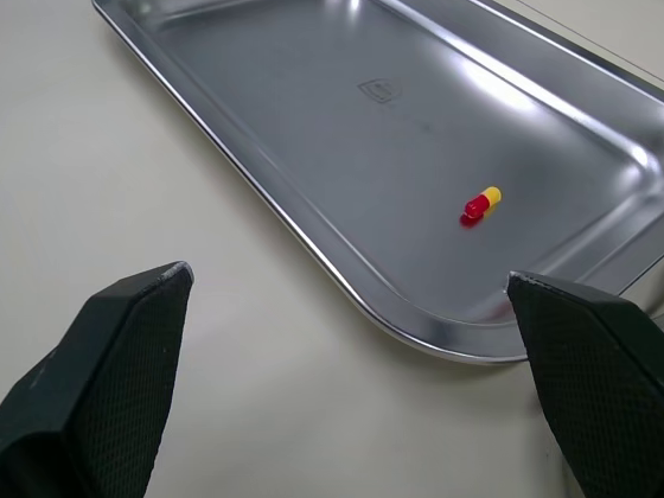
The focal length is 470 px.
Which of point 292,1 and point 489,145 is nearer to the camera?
point 489,145

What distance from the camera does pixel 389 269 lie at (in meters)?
0.178

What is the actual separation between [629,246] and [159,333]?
16.7 centimetres

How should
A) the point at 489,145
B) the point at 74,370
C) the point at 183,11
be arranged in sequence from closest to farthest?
the point at 74,370 < the point at 489,145 < the point at 183,11

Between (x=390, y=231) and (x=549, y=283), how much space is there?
10.5 centimetres

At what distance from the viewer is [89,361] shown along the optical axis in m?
0.061

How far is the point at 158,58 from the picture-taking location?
221 mm

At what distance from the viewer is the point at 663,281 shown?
17.9cm

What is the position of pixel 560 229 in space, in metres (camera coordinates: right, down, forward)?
(0.099, -0.008, 0.203)

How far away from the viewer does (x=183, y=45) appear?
0.880 feet

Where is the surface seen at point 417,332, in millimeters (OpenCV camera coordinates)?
(25, 25, 137)

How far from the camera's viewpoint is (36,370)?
0.060 m

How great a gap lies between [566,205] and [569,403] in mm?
156

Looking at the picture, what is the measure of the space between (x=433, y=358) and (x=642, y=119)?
0.186 metres

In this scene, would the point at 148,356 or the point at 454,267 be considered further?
the point at 454,267

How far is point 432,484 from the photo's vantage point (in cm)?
12.9

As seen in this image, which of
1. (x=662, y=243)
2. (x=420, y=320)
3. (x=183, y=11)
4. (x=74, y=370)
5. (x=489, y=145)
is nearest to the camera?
(x=74, y=370)

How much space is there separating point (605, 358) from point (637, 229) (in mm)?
161

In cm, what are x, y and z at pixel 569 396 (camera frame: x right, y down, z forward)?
(4.0, 2.5, 7.9)

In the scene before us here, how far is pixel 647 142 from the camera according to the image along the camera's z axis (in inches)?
9.47

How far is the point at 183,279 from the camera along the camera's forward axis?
9.7cm

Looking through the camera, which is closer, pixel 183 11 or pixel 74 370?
pixel 74 370

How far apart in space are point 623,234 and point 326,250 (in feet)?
0.438
